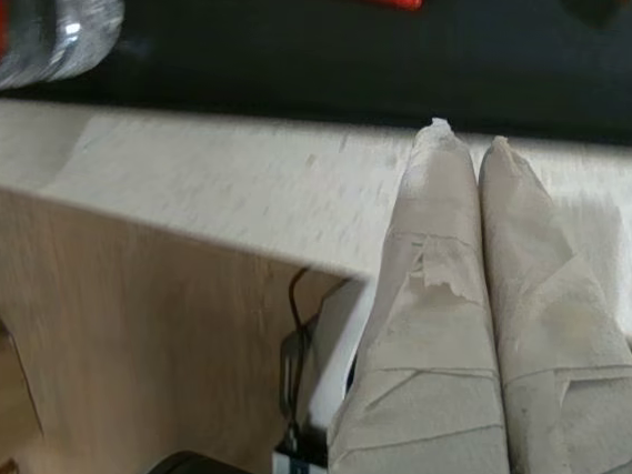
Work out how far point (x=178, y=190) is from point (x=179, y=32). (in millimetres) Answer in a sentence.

That's roughly 67 millimeters.

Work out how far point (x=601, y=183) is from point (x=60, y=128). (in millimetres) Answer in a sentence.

That's roughly 230 millimeters.

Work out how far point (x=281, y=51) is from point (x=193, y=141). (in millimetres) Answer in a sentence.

That's roughly 60 millimeters.

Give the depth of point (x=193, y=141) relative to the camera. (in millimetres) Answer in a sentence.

It's about 308 millimeters away.

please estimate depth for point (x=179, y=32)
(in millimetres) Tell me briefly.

Looks like 291 millimeters.

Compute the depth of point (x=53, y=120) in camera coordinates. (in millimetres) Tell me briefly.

329 millimeters, roughly.

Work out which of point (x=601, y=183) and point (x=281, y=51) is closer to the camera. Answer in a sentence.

Point (x=601, y=183) sits closer.

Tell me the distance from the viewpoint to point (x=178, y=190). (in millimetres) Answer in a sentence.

Its depth is about 319 millimeters.

